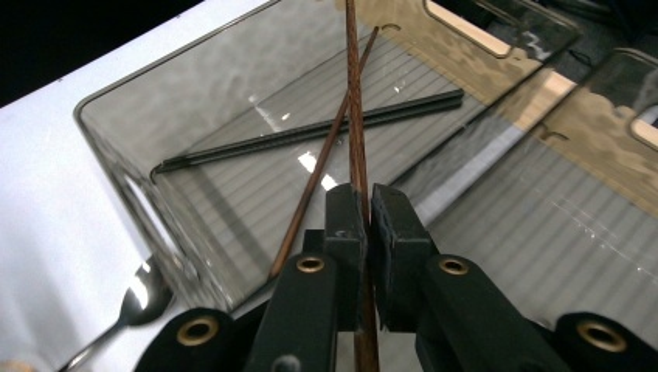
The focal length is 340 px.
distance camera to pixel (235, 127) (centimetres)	27.2
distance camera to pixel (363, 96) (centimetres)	27.9
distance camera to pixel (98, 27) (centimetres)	35.4
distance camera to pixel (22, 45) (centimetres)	33.1
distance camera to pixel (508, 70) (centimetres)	25.0
